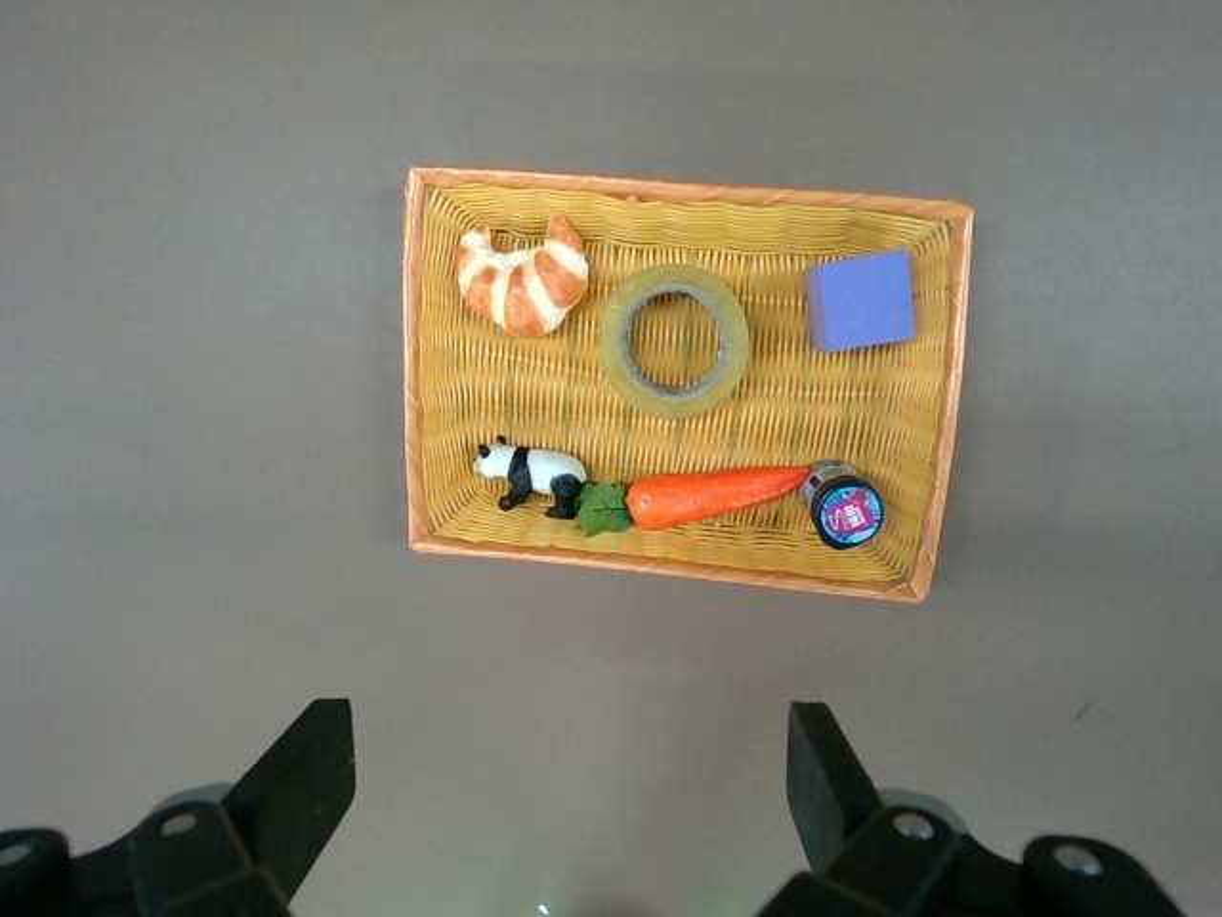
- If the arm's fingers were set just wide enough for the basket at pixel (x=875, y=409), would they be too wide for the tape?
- Yes.
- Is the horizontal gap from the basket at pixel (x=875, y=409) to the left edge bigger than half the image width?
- Yes.
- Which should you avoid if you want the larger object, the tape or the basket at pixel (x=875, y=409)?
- The tape.
